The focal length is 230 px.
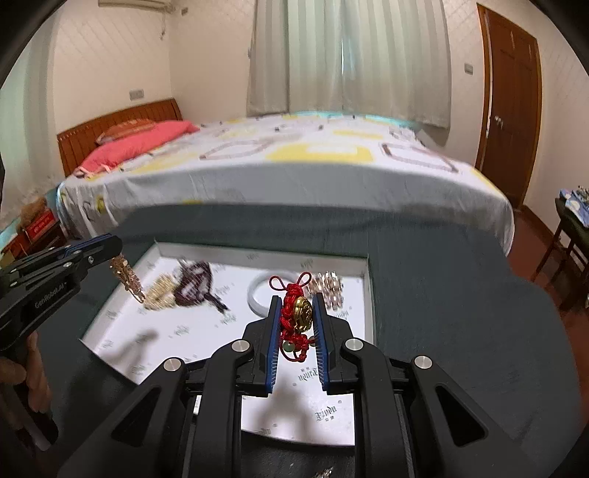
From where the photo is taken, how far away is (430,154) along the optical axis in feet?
1.95

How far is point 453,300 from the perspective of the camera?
243mm

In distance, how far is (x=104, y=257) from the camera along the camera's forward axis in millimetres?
131

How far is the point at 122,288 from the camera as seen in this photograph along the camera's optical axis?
25.1 centimetres

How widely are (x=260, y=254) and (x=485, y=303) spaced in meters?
0.33

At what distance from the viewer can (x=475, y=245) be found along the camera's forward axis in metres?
0.34

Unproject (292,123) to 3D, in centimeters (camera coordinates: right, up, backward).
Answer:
(-2.7, 72.3, -118.5)

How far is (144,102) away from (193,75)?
0.53 metres

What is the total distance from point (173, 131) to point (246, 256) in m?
1.49

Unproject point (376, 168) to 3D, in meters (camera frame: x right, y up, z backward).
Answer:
(0.163, 0.163, -0.430)

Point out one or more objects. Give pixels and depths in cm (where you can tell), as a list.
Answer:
- round gold medallion (299, 313): 11.5 cm
- dark maroon bead string (195, 283)

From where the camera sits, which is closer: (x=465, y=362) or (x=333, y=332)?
(x=333, y=332)

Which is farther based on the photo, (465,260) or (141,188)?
(141,188)

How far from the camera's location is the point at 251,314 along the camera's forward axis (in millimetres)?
246

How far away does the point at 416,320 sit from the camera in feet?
0.75

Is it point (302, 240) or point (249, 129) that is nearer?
point (302, 240)

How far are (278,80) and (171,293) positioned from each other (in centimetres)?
184.6

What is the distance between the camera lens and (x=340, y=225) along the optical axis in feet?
1.35
